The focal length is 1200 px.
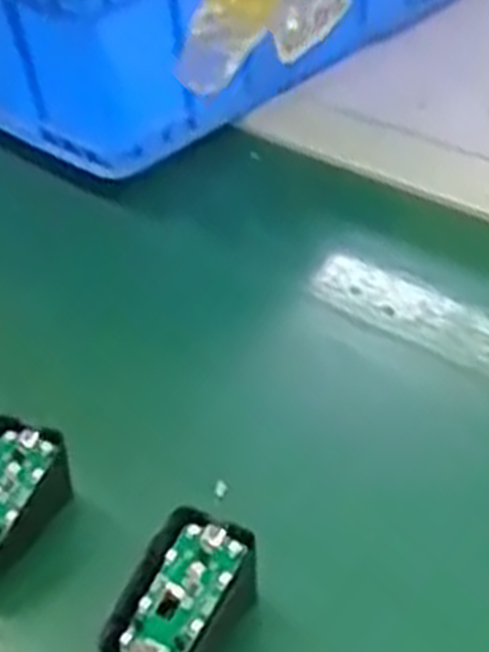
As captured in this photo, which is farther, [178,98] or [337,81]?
[337,81]

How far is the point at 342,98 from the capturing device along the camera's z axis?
870 mm

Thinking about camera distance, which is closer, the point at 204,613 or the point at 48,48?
the point at 204,613

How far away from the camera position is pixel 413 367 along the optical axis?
632 millimetres

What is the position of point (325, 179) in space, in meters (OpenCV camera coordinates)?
(0.054, -0.099, 0.803)

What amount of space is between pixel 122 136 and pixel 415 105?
0.21 meters

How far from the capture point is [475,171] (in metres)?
0.75

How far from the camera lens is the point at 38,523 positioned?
1.900 ft

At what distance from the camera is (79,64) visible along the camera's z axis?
0.79m

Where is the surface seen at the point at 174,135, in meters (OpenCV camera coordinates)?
(-0.046, -0.129, 0.810)

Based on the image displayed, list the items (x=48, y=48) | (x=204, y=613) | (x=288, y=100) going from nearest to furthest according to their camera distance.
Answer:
(x=204, y=613)
(x=48, y=48)
(x=288, y=100)

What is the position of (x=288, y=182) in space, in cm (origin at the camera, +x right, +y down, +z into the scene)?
(3.0, -9.8, 81.3)

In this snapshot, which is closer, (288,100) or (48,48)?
(48,48)

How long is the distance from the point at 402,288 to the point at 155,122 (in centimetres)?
22.1

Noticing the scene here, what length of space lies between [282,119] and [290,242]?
10.1 centimetres

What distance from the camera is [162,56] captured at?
782 mm

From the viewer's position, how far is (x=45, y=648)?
0.53 meters

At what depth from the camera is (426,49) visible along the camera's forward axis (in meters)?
0.86

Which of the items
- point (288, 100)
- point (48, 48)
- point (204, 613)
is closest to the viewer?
point (204, 613)

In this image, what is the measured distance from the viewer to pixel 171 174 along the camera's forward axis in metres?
0.81

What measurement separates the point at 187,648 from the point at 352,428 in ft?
0.58

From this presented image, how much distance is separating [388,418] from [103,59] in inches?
12.48

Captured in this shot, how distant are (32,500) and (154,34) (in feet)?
1.10
